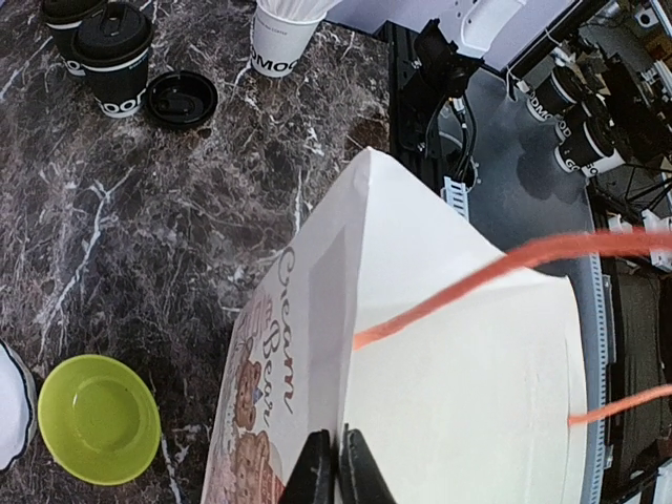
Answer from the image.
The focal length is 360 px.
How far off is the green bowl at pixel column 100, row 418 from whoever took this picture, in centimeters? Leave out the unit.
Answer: 26.4
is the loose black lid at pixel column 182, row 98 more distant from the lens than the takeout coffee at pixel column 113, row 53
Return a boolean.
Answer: True
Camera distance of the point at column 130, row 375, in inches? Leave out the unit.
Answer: 10.1
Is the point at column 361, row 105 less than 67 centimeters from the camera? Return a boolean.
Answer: True
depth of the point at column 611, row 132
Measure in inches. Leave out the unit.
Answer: 21.6
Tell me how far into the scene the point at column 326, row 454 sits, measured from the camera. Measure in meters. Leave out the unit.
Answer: 0.078
